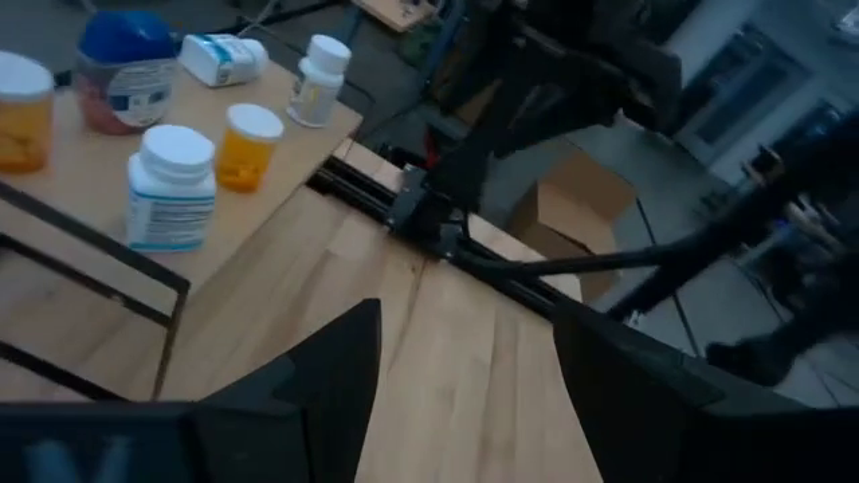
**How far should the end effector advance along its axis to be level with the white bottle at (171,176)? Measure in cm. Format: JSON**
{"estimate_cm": 16.5}

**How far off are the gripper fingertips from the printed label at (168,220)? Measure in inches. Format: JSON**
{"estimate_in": 10.1}

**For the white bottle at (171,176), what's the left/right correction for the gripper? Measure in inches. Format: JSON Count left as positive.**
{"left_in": 6.7}

